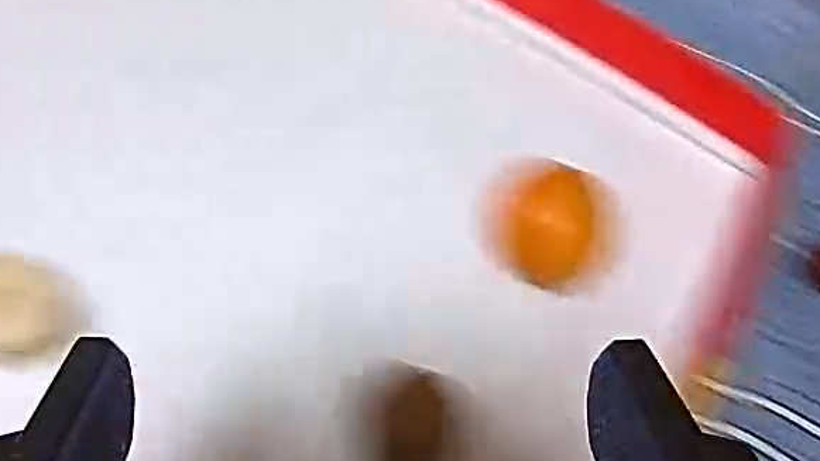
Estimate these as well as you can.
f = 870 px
If this photo were rotated 90 degrees clockwise, would the orange seen at <548, 206> end up nearer the top or bottom?
bottom
Ignoring the half of the frame that the part of the large red-walled tray seen at <242, 85> is missing from, which half remains to look at, right or left?
left
